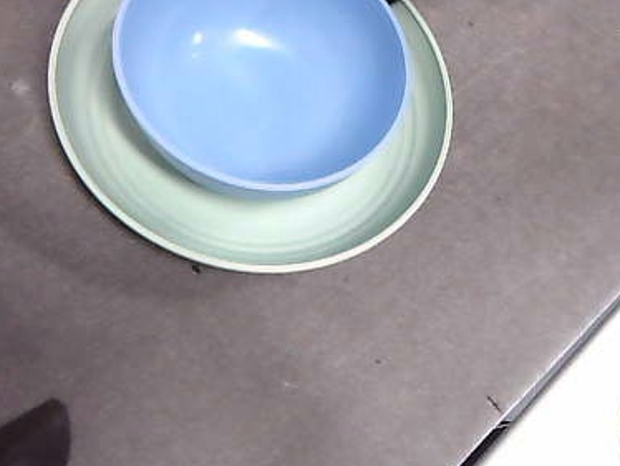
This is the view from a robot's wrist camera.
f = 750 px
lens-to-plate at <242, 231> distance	0.370 meters
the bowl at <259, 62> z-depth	0.415 meters
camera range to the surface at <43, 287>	0.357 meters
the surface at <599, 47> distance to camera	0.467 meters
